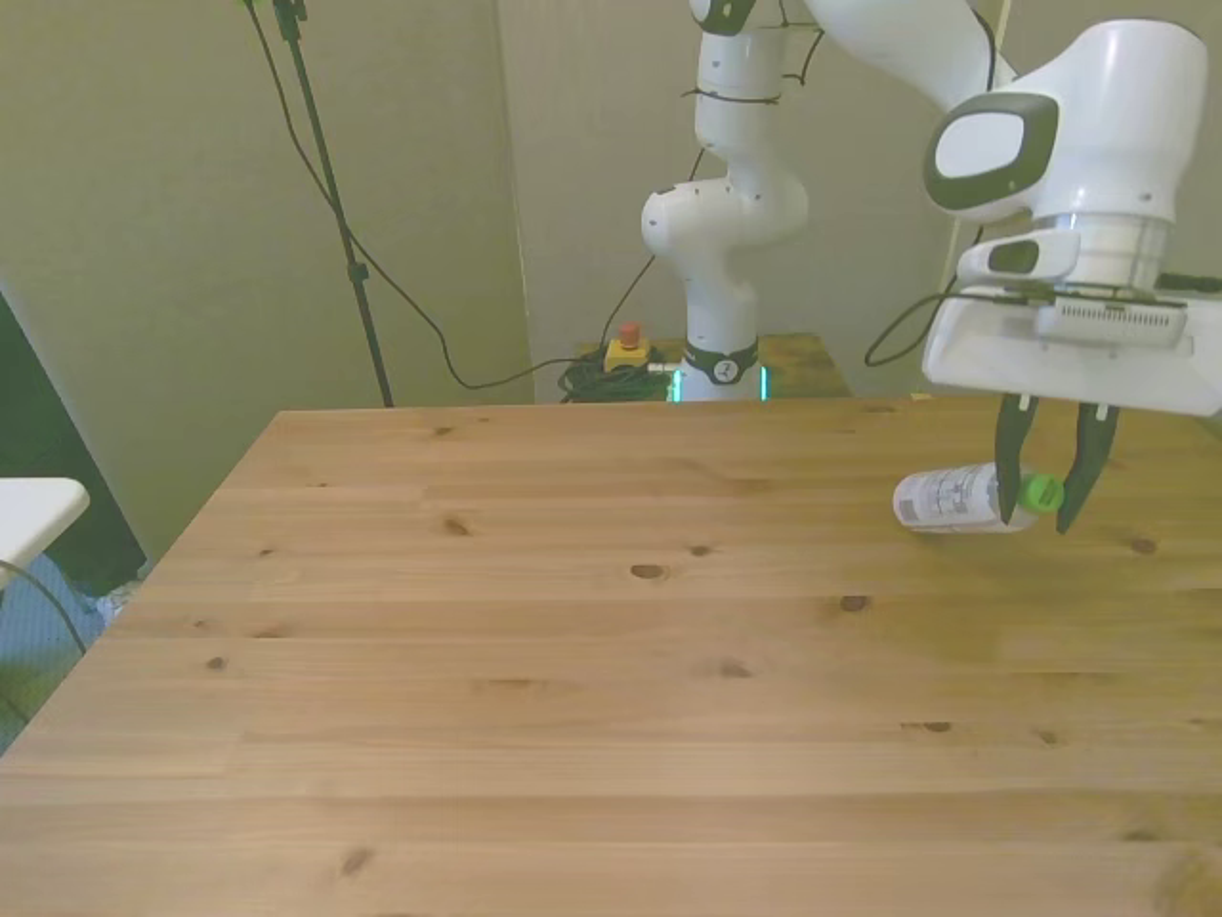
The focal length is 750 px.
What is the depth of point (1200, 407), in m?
0.522
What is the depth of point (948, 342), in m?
0.555
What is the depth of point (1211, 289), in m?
0.519
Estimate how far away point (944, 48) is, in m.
0.674
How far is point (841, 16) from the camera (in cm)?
66.9
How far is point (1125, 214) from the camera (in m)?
0.493
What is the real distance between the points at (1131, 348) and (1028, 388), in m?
0.070
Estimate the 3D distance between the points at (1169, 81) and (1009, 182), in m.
0.102
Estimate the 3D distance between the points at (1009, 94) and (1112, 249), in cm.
14.4
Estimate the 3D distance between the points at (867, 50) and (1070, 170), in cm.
25.8
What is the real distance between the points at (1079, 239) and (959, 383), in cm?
12.0
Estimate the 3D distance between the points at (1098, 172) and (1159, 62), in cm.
7.0
